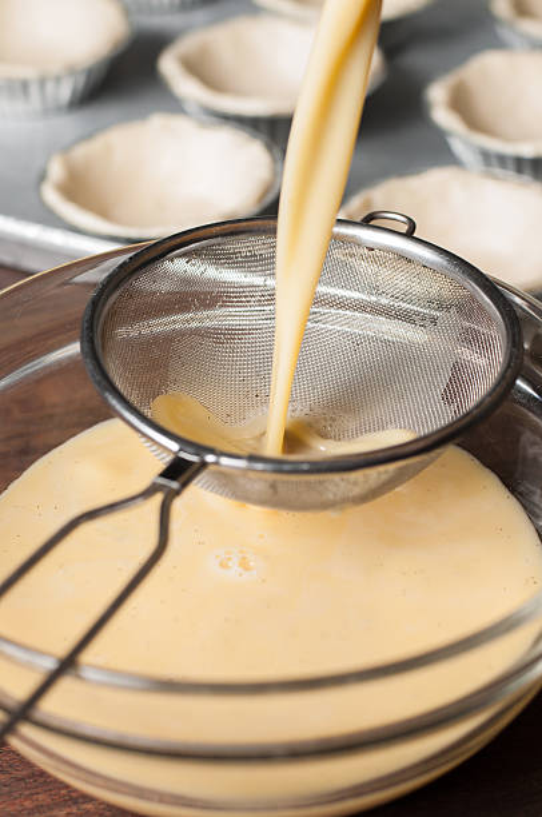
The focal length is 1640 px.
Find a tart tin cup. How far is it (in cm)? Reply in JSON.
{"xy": [142, 235], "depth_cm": 73.8}
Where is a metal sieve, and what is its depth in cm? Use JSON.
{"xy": [347, 354], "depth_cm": 60.8}
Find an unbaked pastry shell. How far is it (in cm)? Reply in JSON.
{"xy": [162, 178], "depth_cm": 84.5}
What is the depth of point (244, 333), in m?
0.611
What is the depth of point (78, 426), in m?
0.599
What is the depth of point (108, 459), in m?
0.579
